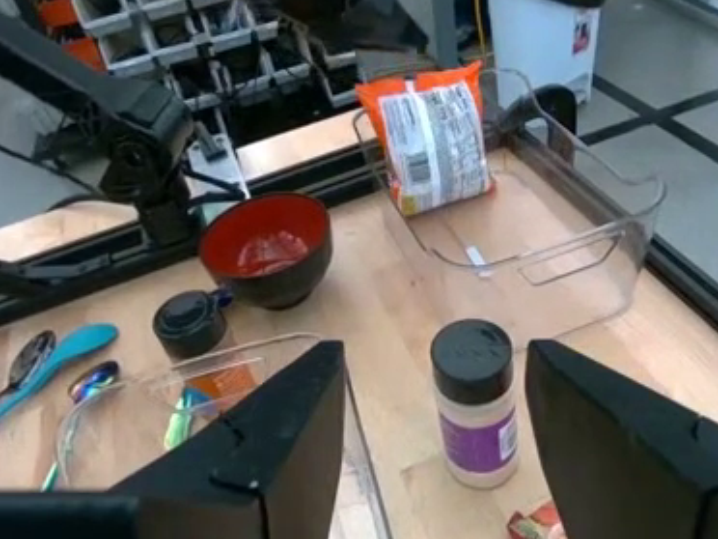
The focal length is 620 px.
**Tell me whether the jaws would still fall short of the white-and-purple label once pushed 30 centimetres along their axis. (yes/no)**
no

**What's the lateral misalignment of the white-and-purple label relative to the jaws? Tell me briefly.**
Looks like 5.1 centimetres right.

